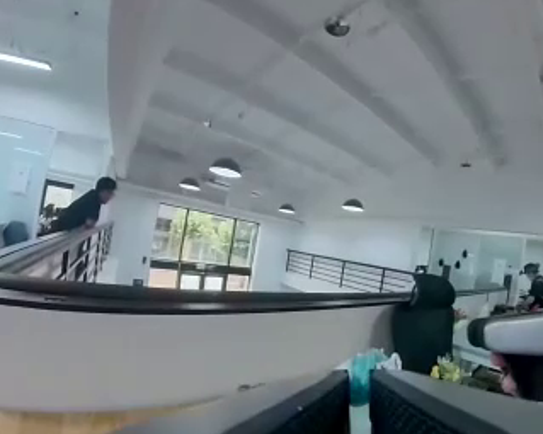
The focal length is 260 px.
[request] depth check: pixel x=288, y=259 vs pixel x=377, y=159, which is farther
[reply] Pixel x=288, y=259
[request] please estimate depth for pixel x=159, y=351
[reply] 0.58 metres
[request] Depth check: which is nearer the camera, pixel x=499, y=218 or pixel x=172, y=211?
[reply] Pixel x=499, y=218
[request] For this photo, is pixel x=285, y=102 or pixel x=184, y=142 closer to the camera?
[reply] Pixel x=285, y=102
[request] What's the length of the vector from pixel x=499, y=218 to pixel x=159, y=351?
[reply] 6.12 metres
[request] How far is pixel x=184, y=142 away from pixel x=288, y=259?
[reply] 4.36 metres
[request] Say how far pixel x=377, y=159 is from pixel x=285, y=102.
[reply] 2.77 metres
